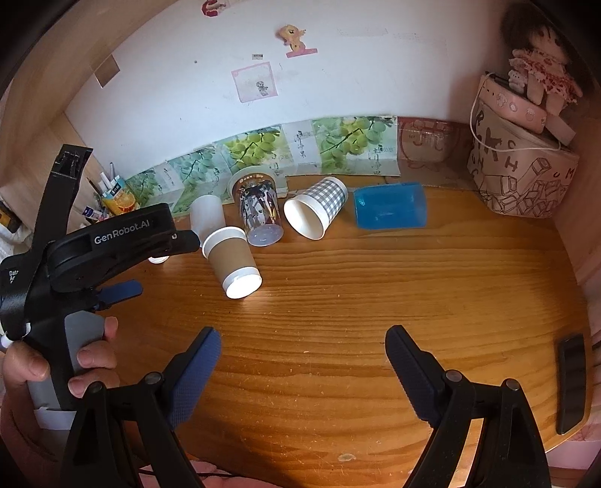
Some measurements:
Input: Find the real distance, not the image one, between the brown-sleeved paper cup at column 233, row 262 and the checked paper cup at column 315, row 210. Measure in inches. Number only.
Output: 5.0
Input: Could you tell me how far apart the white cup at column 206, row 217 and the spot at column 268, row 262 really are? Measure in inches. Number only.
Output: 5.4
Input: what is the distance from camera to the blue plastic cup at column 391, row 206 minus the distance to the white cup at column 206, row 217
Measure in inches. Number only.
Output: -2.9
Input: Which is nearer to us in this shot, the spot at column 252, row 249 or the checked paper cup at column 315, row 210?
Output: checked paper cup at column 315, row 210
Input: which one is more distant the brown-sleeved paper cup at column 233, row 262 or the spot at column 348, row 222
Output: spot at column 348, row 222
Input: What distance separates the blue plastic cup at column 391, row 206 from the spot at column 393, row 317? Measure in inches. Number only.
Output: 5.7
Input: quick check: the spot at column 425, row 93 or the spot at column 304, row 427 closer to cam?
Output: spot at column 304, row 427
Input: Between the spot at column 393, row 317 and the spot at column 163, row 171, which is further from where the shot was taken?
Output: spot at column 163, row 171
